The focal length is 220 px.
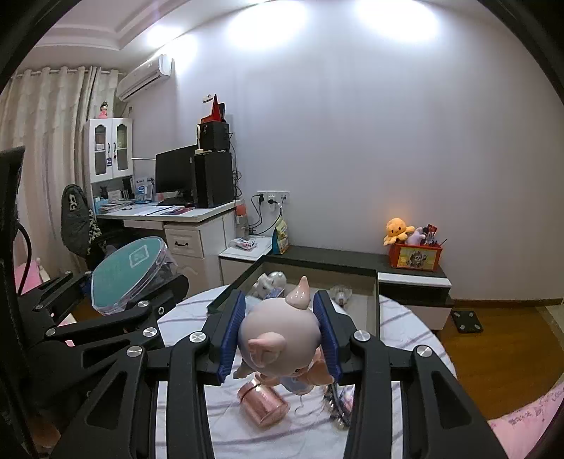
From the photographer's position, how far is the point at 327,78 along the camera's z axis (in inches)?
43.65

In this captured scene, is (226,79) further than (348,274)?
Yes

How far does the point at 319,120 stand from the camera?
4.040 feet

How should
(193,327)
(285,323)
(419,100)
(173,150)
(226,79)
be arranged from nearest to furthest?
1. (285,323)
2. (193,327)
3. (419,100)
4. (226,79)
5. (173,150)

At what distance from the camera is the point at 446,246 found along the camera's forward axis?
3.883 feet

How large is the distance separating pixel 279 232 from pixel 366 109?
996 mm

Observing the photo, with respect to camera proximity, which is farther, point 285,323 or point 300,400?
point 300,400

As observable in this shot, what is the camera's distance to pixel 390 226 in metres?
1.173

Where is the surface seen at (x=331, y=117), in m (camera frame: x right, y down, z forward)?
(0.344, -0.796, 1.201)

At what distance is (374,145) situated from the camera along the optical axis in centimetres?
117.0

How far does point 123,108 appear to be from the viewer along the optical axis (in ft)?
5.794

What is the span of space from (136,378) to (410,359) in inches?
3.79

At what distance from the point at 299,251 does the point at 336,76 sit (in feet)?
4.054

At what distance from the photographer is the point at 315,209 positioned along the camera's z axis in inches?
56.80

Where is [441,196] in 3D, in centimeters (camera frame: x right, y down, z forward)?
(107.2, -30.0, 110.5)

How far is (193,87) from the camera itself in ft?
4.677

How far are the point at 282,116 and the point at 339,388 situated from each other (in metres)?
1.494

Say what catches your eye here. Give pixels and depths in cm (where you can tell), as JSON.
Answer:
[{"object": "open box", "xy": [372, 303]}, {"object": "striped table", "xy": [405, 324], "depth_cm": 33.4}, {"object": "pig figurine", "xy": [278, 335], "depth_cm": 8.4}]
